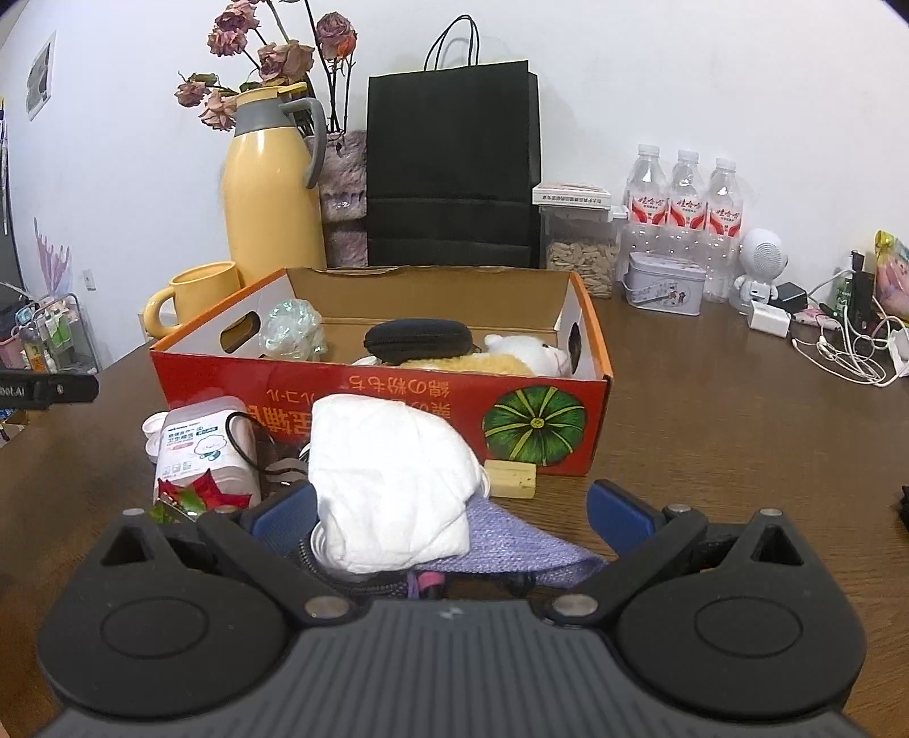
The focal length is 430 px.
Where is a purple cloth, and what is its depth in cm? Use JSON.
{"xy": [506, 544], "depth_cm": 17.1}
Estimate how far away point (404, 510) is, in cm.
17.0
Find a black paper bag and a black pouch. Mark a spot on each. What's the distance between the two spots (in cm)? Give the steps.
Black paper bag: pixel (453, 165), depth ≈ 53.7 cm
Black pouch: pixel (396, 342), depth ≈ 27.8 cm
Offset across the image ≈ 27.6 cm
Depth offset = 53.7 - 27.8 = 25.9 cm
Total distance = √(offset across the image² + depth offset²) = √(27.6² + 25.9²) = 37.8 cm
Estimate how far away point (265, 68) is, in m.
0.441
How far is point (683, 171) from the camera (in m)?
0.507
